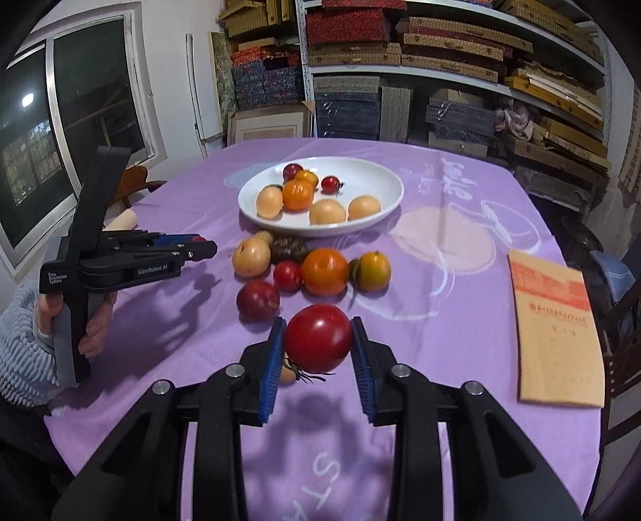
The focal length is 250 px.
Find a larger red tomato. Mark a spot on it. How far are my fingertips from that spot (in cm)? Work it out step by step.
Where the fingertips would meet: pixel (318, 331), depth ≈ 12.9 cm
Larger red tomato: pixel (318, 338), depth ≈ 10.0 cm
Ahead = object depth - fingertip depth = 10.0 - 12.9 = -2.9 cm
Right of the fingertips ≈ 0.0 cm
Down from the fingertips ≈ -0.5 cm
Straight-line distance = sqrt(ahead^2 + right^2 + down^2) = sqrt((-2.9)^2 + 0.0^2 + (-0.5)^2) = 2.9 cm
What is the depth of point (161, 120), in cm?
107.6
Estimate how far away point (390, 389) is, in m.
0.067
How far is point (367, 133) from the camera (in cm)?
129.0
